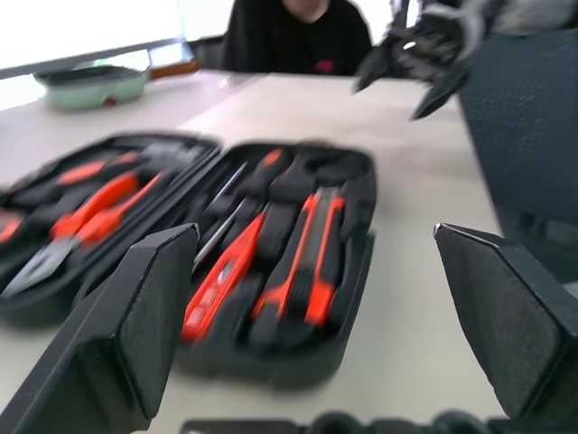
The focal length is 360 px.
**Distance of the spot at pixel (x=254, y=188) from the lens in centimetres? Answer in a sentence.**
Looking through the camera, the spot at pixel (x=254, y=188) is about 27.6 centimeters away.

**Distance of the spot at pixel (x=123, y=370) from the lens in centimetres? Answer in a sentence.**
Looking through the camera, the spot at pixel (x=123, y=370) is about 6.1 centimeters away.

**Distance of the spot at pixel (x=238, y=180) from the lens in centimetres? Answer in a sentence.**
Looking through the camera, the spot at pixel (x=238, y=180) is about 30.1 centimeters away.

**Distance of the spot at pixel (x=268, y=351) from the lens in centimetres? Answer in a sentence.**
Looking through the camera, the spot at pixel (x=268, y=351) is about 15.8 centimeters away.

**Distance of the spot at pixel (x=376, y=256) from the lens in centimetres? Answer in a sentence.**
Looking through the camera, the spot at pixel (x=376, y=256) is about 24.2 centimeters away.

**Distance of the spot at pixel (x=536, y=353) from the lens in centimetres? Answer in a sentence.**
Looking through the camera, the spot at pixel (x=536, y=353) is about 6.2 centimeters away.

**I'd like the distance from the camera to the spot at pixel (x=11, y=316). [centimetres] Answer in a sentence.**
The spot at pixel (x=11, y=316) appears at a camera distance of 17.5 centimeters.

